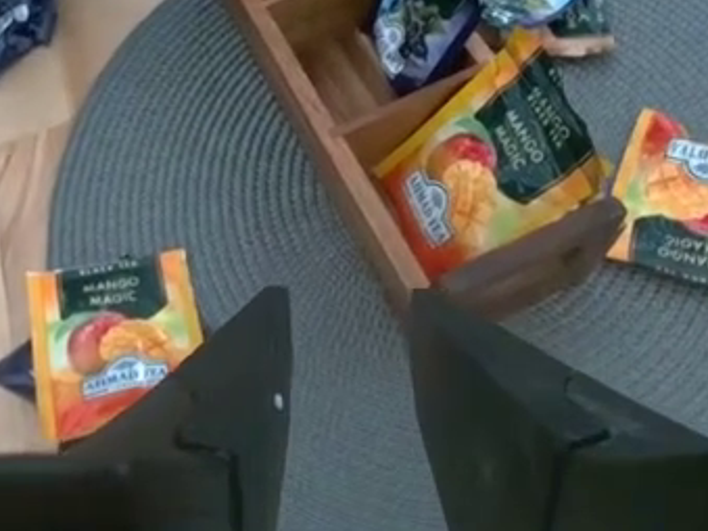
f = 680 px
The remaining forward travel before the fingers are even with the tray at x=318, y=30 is 23.4 centimetres.
